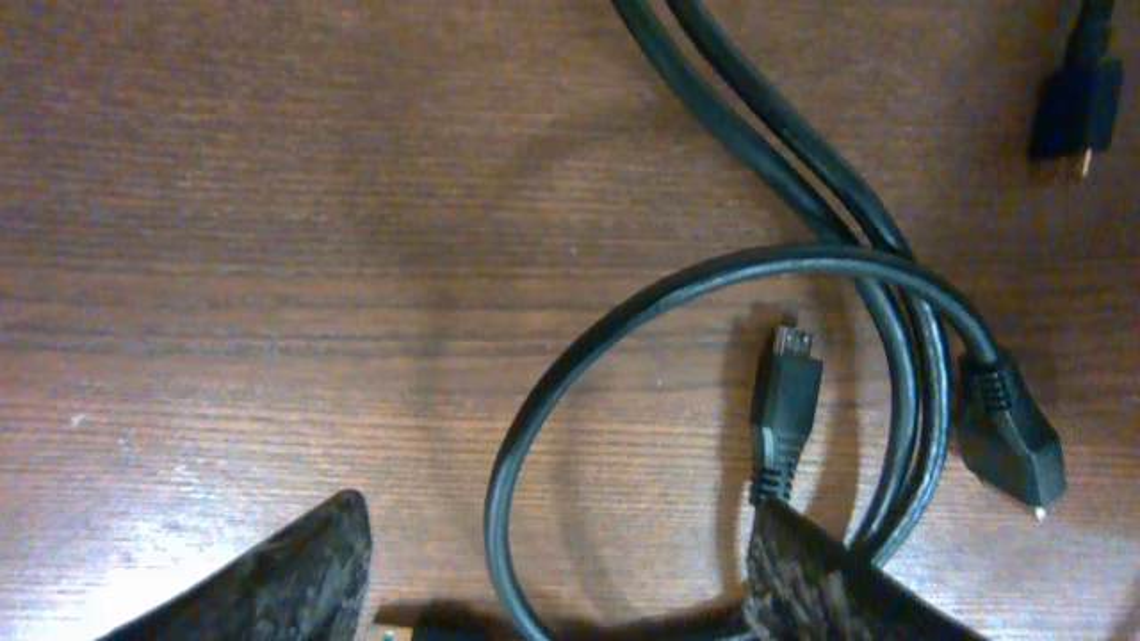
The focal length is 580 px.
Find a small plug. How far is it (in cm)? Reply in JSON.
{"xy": [789, 373], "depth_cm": 13.7}
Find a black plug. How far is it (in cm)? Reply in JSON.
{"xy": [1007, 435], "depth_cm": 12.9}
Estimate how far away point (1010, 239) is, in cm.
14.7
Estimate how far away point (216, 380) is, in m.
0.141
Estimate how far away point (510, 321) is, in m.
0.143
